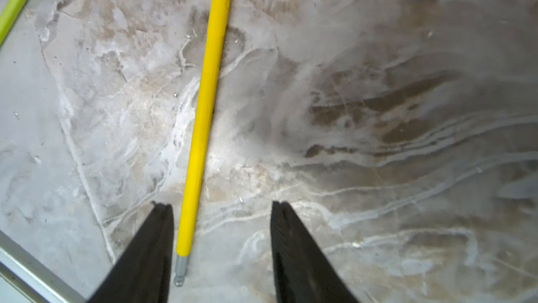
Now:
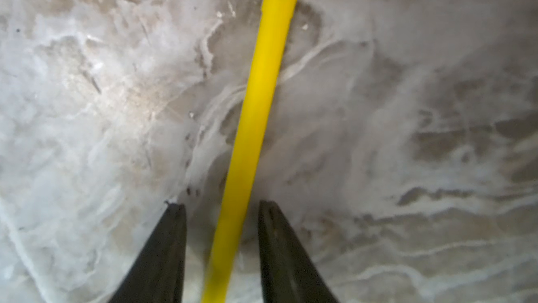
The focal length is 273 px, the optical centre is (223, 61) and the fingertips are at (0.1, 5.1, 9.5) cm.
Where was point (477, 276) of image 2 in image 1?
[370, 215]
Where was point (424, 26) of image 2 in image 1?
[307, 38]
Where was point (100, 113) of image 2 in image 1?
[126, 94]
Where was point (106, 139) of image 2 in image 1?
[129, 109]
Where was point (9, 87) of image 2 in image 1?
[81, 80]
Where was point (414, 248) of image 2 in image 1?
[321, 190]
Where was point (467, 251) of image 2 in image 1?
[359, 194]
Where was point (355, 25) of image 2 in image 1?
[265, 39]
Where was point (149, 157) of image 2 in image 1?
[152, 121]
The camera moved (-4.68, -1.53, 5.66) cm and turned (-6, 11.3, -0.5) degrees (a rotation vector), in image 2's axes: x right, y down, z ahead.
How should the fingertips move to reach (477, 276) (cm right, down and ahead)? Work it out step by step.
Same point in image 1: (370, 215)
Lens distortion: small
Corrected for the turn = (370, 215) rotated by (6, -11.3, 0.5) degrees = (300, 170)
Disparity in x = 300 − 477 = -177 px
Pixels from centre = 300 − 223 = 77 px
Depth = (focal length × move right − pixels from centre × move ahead) ÷ disparity = (273 × (-4.68) − 77 × 5.66) ÷ (-177) = (-1277.64 − 435.82) ÷ (-177) = -1713.46 ÷ (-177) = 9.7 cm
Right of the camera ≈ 9.1 cm
Down from the camera ≈ 7.2 cm
Offset = (right, down, depth) − fingertips = (9.1, 7.2, 9.7) − (0.1, 5.1, 9.5) = (9.0, 2.1, 0.2) cm
Between the fingers? no
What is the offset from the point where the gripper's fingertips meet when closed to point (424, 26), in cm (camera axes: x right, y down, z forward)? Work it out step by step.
Same point in image 1: (307, 38)
Lens distortion: small
Corrected for the turn = (307, 38) rotated by (6, -11.3, 0.5) degrees = (252, 11)
Disparity in x = 252 − 424 = -172 px
Pixels from centre = 252 − 223 = 29 px
Depth = (focal length × move right − pixels from centre × move ahead) ÷ disparity = (273 × (-4.68) − 29 × 5.66) ÷ (-172) = (-1277.64 − 164.14) ÷ (-172) = -1441.78 ÷ (-172) = 8.4 cm
Right of the camera = (x − centre x) × depth ÷ focal length = (424 − 223) × 8.4 ÷ 273 = 6.2 cm
Down from the camera = (y − centre y) × depth ÷ focal length = (26 − 61) × 8.4 ÷ 273 = -1.1 cm
Offset = (right, down, depth) − fingertips = (6.2, -1.1, 8.4) − (0.1, 5.1, 9.5) = (6.1, -6.2, -1.1) cm
Between the fingers? no
